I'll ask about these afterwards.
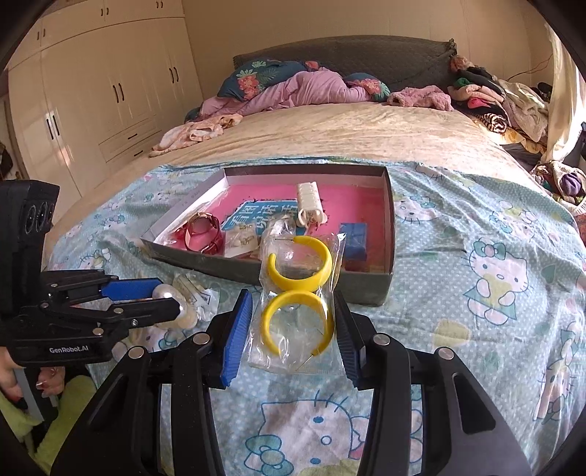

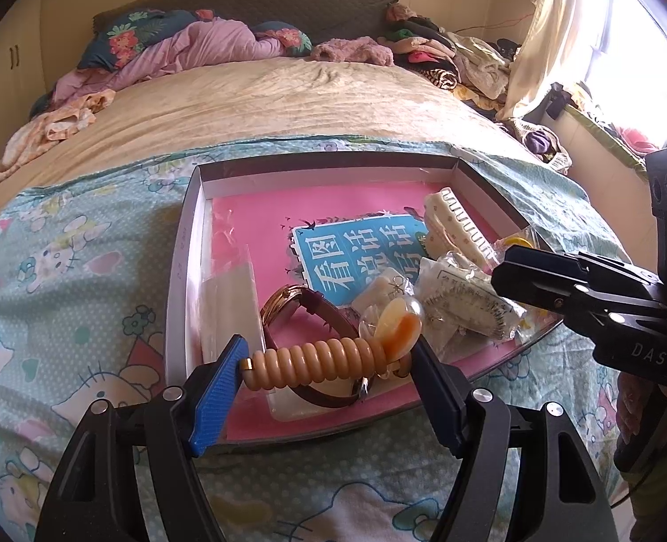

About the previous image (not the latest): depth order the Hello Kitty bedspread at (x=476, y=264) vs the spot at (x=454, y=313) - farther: the Hello Kitty bedspread at (x=476, y=264)
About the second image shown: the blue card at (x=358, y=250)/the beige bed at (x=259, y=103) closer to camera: the blue card
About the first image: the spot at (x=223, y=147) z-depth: 0.694 m
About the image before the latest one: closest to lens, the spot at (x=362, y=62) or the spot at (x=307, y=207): the spot at (x=307, y=207)
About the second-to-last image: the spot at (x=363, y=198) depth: 0.315 m
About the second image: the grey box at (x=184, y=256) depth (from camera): 0.157 m
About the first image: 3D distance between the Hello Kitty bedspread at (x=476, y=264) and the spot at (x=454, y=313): 0.073 m
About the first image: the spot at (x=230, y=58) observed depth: 1.905 m
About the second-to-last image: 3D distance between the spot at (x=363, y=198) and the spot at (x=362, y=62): 1.853 m
